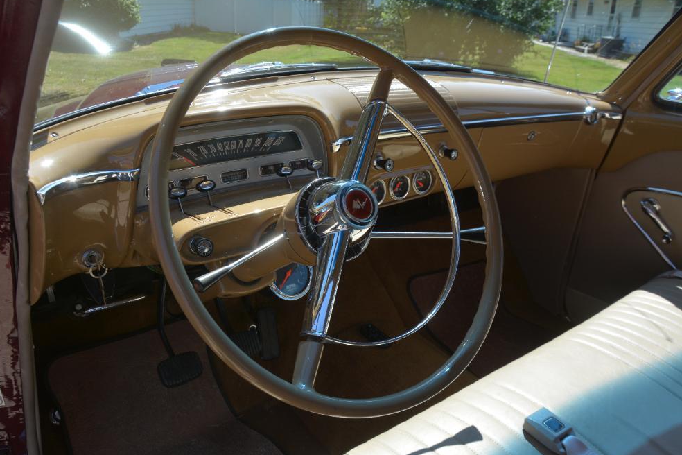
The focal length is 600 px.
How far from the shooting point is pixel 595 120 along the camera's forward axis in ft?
8.10

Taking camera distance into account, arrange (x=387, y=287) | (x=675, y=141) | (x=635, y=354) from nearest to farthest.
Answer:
1. (x=635, y=354)
2. (x=675, y=141)
3. (x=387, y=287)

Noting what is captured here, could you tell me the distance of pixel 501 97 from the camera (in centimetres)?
227

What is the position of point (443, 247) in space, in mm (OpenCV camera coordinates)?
(510, 102, 3000)

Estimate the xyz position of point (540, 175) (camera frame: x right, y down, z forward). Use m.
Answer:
(0.94, -0.25, 2.83)

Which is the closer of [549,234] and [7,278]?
[7,278]

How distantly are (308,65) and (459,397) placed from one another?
4.00ft

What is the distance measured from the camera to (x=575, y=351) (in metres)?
1.55

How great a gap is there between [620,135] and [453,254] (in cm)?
148

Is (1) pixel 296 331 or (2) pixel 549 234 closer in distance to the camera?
(1) pixel 296 331

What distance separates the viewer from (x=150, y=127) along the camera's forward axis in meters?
1.46

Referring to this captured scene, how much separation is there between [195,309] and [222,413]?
1.27m

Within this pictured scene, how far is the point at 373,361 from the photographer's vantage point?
244 cm

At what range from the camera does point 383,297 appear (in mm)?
2725

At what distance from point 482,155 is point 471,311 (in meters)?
0.85

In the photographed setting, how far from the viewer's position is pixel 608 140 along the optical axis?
99.5 inches

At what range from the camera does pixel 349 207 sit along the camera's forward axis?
1.12 m

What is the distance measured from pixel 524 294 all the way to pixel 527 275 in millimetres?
102

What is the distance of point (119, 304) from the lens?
1.62 m

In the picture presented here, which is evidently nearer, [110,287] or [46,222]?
[46,222]

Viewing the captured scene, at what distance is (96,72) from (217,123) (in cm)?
32

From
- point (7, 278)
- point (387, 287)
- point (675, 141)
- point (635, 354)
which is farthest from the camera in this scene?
point (387, 287)

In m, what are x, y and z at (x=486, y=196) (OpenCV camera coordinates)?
(0.34, -0.07, 1.38)
